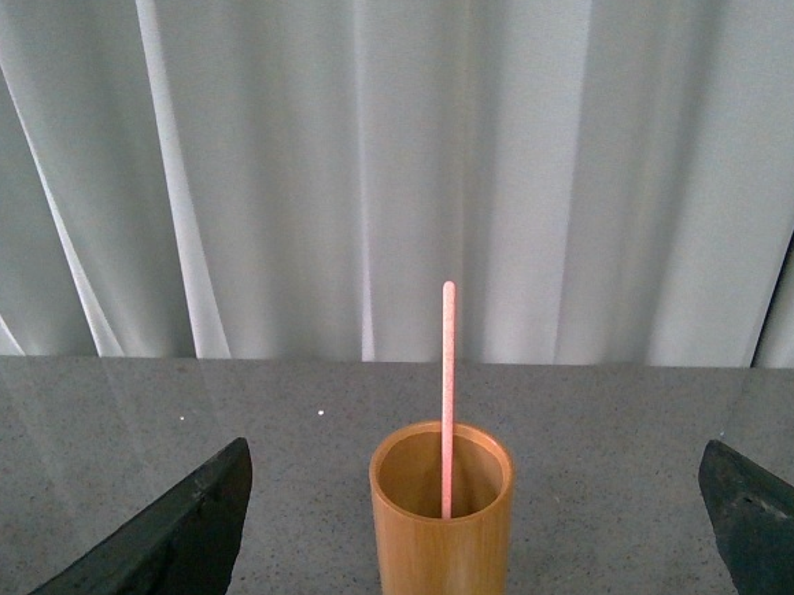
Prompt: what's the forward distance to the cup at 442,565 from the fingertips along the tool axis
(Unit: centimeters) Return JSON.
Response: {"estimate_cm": 11.7}

